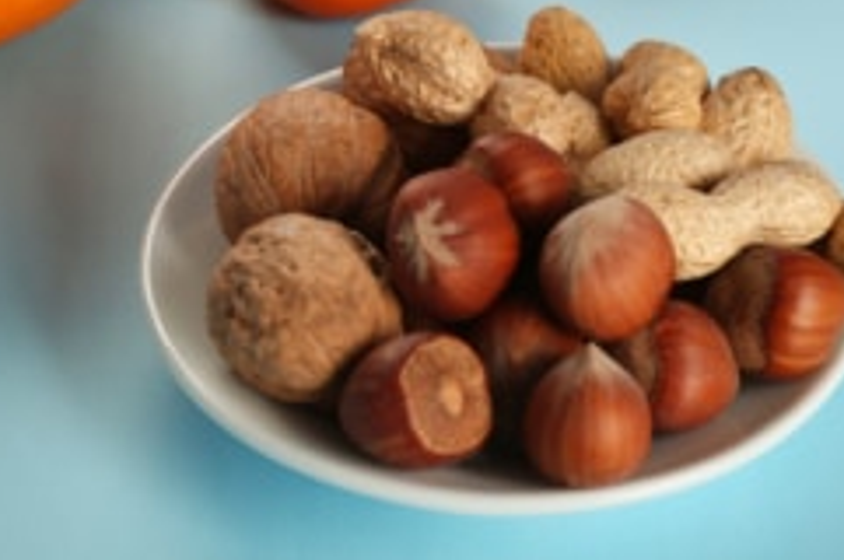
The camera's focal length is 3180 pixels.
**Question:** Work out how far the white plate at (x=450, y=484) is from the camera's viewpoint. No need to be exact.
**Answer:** The white plate at (x=450, y=484) sits about 51 centimetres away.

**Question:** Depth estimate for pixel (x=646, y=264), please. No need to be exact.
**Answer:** 51 centimetres or so.

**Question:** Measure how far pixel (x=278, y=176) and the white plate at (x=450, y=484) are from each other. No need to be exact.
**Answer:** About 7 centimetres apart.

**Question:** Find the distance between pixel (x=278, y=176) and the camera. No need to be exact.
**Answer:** I'd estimate 55 centimetres.

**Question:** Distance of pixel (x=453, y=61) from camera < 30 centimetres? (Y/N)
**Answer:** N

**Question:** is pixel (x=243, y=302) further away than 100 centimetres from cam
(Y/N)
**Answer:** N

